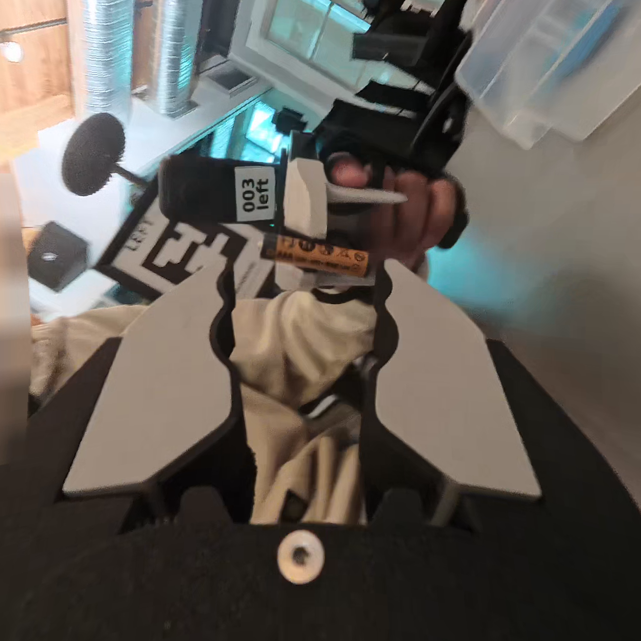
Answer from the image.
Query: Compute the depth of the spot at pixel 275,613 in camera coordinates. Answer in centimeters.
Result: It's 4.7 centimetres away.
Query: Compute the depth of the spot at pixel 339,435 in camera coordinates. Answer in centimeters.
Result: It's 48.0 centimetres away.
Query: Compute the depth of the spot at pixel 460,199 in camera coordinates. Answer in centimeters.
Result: It's 24.2 centimetres away.
